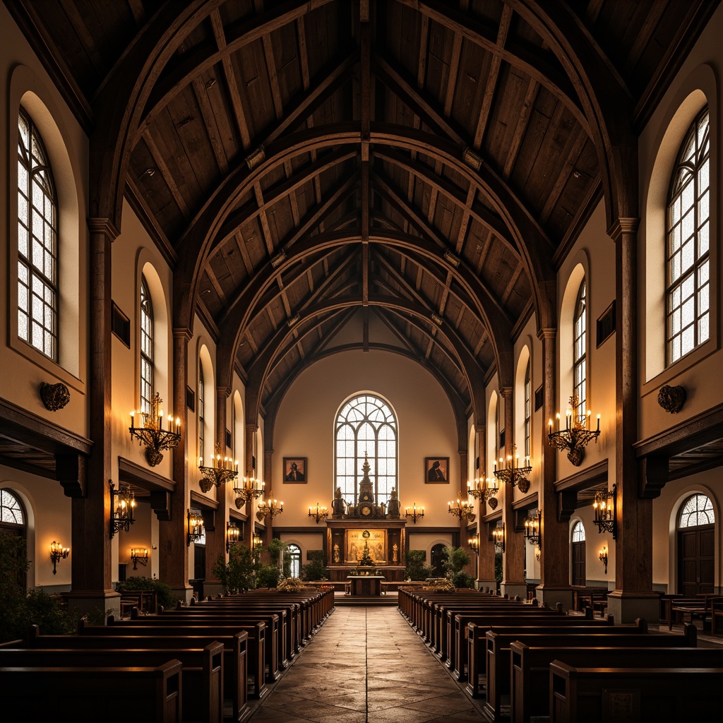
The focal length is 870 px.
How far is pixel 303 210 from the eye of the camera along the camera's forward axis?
28234 millimetres

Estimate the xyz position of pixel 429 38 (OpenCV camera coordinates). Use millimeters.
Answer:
(1481, -7023, 19016)

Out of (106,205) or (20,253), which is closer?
(20,253)

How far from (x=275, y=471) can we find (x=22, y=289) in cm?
3006

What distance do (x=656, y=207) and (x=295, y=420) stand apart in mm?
29163

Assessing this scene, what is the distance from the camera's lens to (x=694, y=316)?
42.8ft

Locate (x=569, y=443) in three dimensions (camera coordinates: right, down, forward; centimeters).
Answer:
(421, 166, 1770)

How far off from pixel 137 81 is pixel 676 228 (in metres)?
9.15

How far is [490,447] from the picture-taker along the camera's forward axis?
33656 millimetres

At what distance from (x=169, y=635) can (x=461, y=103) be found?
1474 centimetres

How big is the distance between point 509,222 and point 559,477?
635 cm

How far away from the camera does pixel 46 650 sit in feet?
25.3

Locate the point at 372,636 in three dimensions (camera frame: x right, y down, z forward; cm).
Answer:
(23, 577, 1836)

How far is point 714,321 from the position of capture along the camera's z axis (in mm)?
11578

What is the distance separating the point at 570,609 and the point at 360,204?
627 inches

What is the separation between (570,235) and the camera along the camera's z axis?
65.2 ft

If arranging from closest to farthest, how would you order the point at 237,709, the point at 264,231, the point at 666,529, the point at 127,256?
the point at 237,709
the point at 127,256
the point at 666,529
the point at 264,231

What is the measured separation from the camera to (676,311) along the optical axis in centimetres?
1391

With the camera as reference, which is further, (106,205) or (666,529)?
(666,529)

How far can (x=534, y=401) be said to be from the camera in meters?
24.1

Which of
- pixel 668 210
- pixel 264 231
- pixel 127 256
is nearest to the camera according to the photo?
pixel 668 210

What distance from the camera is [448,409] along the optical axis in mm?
42000
